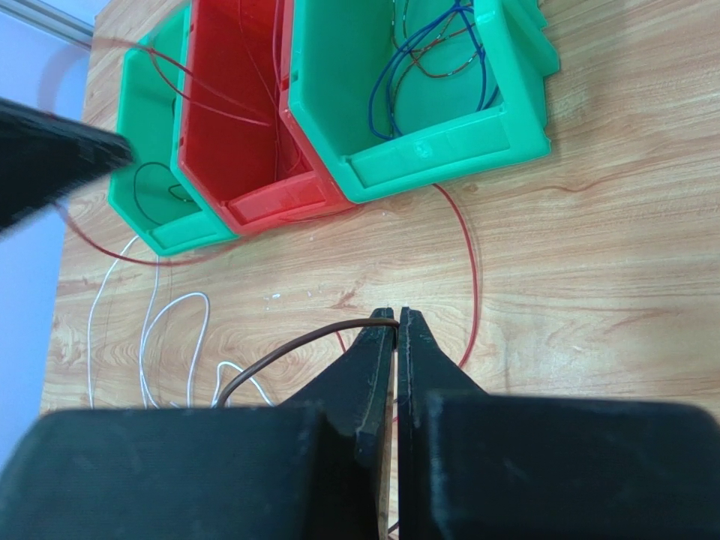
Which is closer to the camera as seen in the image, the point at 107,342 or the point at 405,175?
the point at 405,175

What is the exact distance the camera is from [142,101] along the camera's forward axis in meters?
0.45

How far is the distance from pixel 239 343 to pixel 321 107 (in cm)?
21.4

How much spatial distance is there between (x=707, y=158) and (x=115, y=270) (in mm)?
598

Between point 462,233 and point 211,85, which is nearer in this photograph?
point 462,233

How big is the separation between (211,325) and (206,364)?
33mm

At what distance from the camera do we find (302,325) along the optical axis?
34.9 cm

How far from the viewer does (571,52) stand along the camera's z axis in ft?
0.78

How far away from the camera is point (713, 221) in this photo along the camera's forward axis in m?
0.18

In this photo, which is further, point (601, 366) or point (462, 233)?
point (462, 233)

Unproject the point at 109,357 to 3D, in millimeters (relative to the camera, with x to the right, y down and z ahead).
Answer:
(-283, 99, 568)

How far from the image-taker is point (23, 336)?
2.441ft

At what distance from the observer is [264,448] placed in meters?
0.03

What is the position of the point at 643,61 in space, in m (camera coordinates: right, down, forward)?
(0.132, -0.097, 0.213)

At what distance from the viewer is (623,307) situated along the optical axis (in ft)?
0.67

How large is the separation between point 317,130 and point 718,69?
187mm

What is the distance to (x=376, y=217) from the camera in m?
0.32
